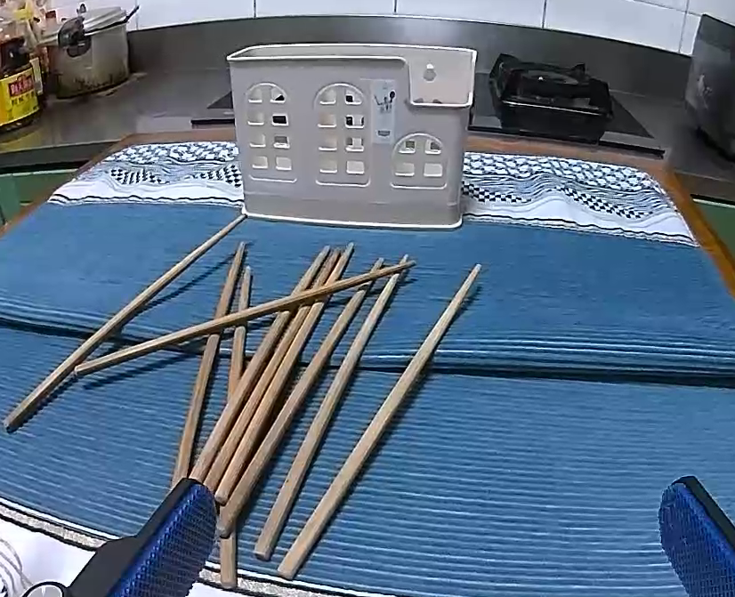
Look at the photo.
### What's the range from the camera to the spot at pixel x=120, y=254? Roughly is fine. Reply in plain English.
I'd estimate 432 mm.

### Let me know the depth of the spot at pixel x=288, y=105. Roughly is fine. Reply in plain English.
Approximately 408 mm.

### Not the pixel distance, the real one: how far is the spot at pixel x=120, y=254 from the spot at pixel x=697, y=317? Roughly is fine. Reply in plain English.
Roughly 453 mm.

